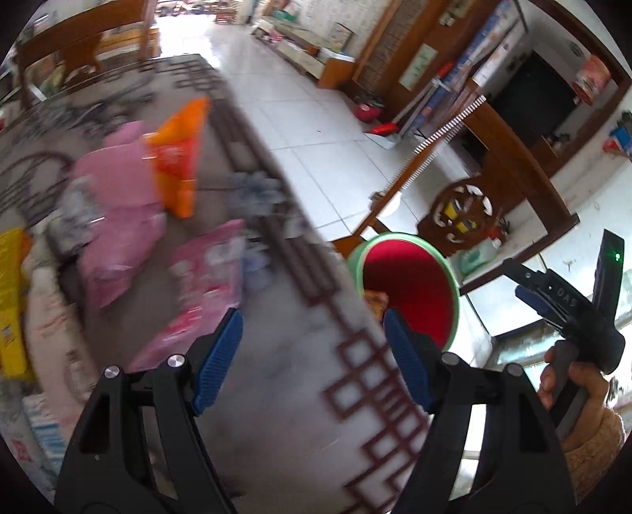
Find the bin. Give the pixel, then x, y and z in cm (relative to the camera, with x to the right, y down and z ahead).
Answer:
(407, 293), at (21.0, 10.2, 51.6)

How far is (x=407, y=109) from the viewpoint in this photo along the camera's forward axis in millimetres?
1694

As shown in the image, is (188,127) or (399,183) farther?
(399,183)

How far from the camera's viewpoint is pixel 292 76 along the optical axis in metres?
2.08

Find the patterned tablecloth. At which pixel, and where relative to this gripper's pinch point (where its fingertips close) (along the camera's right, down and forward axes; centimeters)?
[316, 395], offset (0.2, 9.5, 5.4)

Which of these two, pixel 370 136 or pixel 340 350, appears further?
pixel 370 136

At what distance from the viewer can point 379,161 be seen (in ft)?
5.77

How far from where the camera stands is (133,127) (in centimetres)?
13.0

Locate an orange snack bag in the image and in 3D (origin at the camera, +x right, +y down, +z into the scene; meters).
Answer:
(180, 154), at (-0.116, -0.081, 0.176)

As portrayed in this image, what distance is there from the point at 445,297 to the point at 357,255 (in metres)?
0.22

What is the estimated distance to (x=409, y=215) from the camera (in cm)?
158.3

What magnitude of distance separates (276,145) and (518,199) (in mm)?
1372

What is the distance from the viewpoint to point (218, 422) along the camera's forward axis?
14.8cm

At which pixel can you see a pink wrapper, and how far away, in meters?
(201, 284), 0.181 meters

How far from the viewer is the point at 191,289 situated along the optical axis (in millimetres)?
180

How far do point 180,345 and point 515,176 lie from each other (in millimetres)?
644

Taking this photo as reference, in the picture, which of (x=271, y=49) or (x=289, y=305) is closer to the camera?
(x=289, y=305)

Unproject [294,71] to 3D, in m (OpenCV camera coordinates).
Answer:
(-0.225, -1.950, 2.169)

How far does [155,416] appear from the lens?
5.08 inches

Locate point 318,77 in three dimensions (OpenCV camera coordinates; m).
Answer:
(0.042, -1.721, 2.026)

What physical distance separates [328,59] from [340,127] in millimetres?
856
